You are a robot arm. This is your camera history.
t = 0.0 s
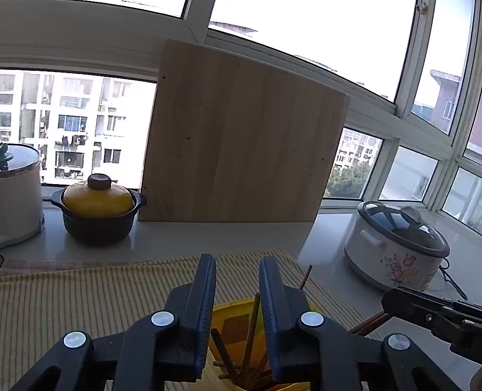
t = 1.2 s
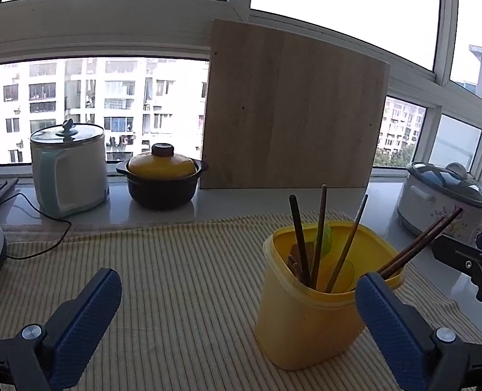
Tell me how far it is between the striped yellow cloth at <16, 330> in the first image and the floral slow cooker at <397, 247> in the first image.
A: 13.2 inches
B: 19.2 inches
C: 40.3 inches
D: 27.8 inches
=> D
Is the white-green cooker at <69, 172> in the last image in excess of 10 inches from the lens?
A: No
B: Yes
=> B
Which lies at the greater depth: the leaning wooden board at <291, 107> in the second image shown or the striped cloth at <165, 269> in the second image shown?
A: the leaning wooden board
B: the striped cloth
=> A
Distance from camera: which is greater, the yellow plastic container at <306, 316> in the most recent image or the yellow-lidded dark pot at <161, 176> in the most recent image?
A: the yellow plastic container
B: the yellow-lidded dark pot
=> B
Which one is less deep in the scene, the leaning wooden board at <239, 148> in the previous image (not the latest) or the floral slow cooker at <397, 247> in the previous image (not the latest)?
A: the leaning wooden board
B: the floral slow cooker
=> B
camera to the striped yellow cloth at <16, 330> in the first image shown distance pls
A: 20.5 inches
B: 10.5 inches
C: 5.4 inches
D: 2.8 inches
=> B
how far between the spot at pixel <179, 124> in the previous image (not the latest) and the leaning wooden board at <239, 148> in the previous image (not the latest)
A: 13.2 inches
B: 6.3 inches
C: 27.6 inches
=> B
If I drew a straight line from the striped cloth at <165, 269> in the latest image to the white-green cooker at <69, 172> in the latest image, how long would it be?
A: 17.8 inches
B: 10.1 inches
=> B
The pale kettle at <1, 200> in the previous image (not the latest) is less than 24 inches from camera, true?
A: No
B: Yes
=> B
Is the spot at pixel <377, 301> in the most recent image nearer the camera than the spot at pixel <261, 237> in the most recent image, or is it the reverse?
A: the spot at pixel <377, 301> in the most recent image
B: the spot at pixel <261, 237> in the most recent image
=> A
